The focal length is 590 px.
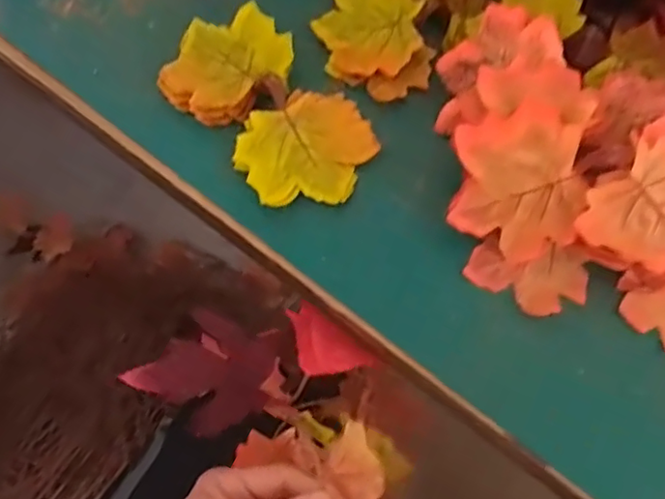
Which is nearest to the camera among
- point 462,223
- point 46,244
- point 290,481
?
point 290,481

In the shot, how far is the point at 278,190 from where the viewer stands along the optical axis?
0.408 meters

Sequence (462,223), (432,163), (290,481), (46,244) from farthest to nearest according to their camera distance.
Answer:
1. (46,244)
2. (432,163)
3. (462,223)
4. (290,481)

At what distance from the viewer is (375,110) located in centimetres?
45.1

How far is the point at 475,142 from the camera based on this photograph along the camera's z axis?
385 millimetres

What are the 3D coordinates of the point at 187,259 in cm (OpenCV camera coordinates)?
(-26.1, 2.0, 108.5)

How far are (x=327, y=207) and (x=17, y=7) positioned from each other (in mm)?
280

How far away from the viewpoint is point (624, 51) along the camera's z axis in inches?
16.71

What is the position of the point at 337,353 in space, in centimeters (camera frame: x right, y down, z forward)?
(0.4, 7.5, 41.9)

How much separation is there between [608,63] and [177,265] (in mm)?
820

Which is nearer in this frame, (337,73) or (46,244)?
(337,73)

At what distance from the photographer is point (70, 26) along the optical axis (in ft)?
1.524

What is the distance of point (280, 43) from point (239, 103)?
60 mm

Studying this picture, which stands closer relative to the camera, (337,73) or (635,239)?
(635,239)

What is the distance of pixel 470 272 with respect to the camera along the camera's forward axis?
394 mm

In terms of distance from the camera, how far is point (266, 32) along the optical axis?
1.493 feet

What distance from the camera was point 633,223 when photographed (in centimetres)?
36.3

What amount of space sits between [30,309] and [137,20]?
702 mm

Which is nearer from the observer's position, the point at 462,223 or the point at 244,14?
the point at 462,223

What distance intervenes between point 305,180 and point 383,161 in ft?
0.198

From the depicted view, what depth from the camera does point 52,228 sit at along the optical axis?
110.3 cm

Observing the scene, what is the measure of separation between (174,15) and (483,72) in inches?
9.89

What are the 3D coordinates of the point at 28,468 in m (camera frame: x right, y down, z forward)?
(-0.433, 0.314, 0.843)
